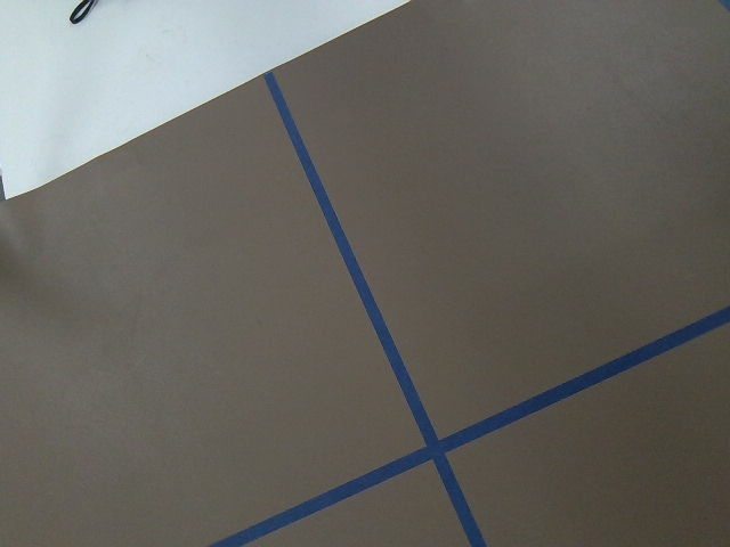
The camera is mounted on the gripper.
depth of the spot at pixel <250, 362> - 44.6 cm.
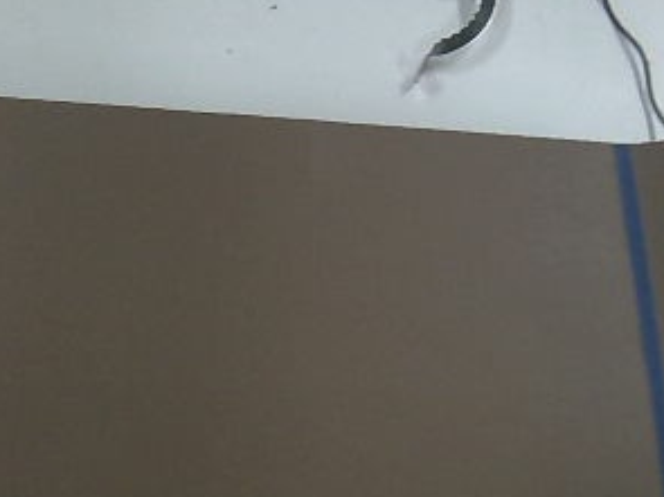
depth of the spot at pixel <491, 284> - 57.6 cm.
